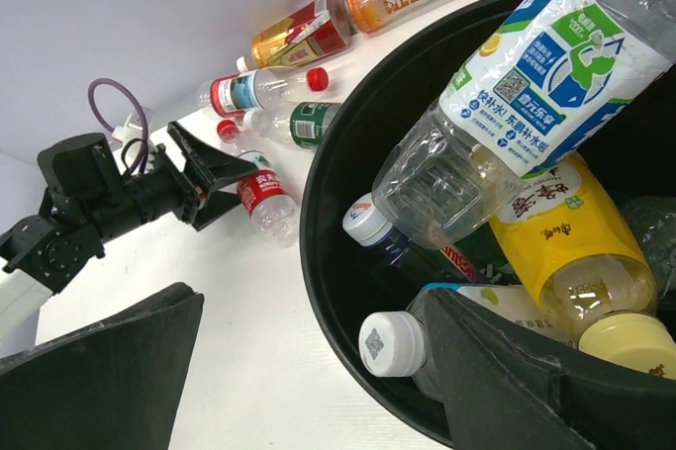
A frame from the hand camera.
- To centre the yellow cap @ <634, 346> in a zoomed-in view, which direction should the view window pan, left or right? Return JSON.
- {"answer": "right"}
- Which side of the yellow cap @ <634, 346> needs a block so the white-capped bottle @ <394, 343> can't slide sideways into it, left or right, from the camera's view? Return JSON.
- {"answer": "left"}
